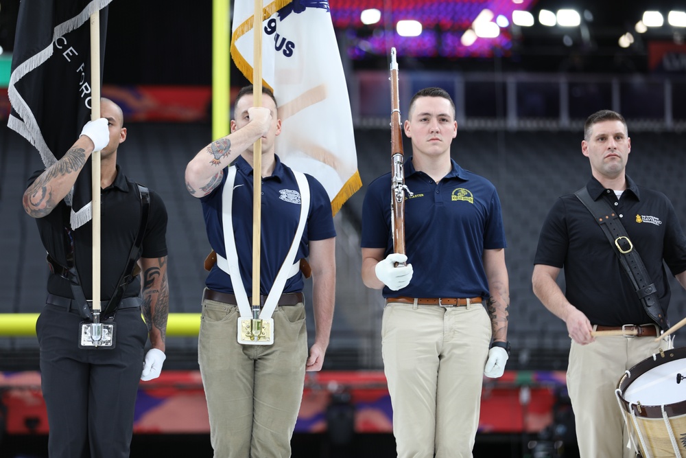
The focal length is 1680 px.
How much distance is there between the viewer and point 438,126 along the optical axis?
7020 millimetres

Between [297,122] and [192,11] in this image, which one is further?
[192,11]

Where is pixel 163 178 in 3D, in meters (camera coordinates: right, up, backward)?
(-2.73, 0.77, -25.50)

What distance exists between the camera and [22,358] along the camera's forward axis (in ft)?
50.1

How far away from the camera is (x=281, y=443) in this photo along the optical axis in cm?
629

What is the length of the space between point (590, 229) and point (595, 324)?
1.42ft

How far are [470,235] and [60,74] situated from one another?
181 cm

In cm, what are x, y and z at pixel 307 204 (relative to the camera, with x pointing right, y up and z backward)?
(-14, 10, -663)

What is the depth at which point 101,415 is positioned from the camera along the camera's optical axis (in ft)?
20.2

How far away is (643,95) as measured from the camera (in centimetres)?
3067

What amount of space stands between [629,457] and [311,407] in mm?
7437

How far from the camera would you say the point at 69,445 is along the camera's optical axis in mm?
6098

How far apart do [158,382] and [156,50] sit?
297 centimetres

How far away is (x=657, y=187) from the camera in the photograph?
2733 centimetres

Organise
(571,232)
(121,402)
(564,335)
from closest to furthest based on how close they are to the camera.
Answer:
1. (121,402)
2. (571,232)
3. (564,335)

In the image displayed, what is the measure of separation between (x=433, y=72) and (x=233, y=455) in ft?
81.3

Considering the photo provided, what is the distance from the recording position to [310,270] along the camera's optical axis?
689cm

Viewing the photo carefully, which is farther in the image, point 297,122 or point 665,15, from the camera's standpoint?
point 665,15

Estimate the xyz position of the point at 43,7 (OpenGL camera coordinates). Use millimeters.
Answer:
(-1222, 902, -6852)

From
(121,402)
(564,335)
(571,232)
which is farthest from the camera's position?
(564,335)

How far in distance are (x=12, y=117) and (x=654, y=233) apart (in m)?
2.82

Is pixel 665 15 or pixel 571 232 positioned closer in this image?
pixel 571 232

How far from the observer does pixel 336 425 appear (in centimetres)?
1426
